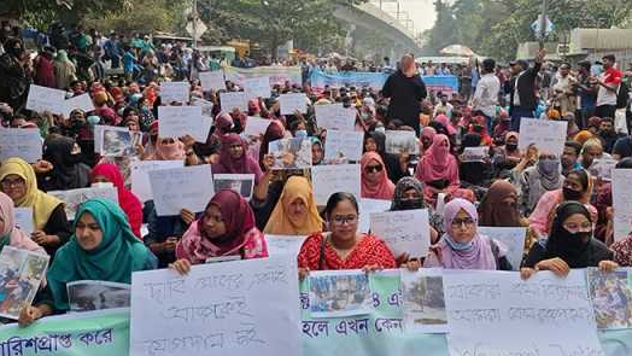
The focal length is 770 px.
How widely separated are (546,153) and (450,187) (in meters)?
0.89

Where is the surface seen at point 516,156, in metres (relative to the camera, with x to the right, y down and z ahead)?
(2.08, -0.22, 7.86)

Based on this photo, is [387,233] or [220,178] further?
[220,178]

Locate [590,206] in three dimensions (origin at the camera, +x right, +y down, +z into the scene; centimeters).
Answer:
(196, 21, 542)

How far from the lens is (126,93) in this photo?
13.8m

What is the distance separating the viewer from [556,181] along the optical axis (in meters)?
6.22

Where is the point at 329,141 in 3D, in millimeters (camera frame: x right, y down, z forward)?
(137, -355, 7520)

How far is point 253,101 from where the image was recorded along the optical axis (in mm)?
11671

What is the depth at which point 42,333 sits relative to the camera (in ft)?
10.8

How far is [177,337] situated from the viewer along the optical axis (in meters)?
3.33

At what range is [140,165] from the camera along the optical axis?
646cm

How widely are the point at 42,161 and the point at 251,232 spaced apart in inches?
134

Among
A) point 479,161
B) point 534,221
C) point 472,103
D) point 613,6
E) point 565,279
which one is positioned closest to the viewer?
point 565,279

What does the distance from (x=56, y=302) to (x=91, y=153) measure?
4717mm

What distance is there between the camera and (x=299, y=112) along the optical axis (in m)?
10.8

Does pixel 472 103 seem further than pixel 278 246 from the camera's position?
Yes

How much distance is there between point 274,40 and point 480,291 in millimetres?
48979

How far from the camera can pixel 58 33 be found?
17457mm

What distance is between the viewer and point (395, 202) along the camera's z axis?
16.9ft

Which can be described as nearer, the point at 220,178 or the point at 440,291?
the point at 440,291

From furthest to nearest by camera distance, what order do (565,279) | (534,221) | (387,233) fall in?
(534,221), (387,233), (565,279)

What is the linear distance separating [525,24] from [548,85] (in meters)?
28.6

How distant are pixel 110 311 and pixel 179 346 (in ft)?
1.16
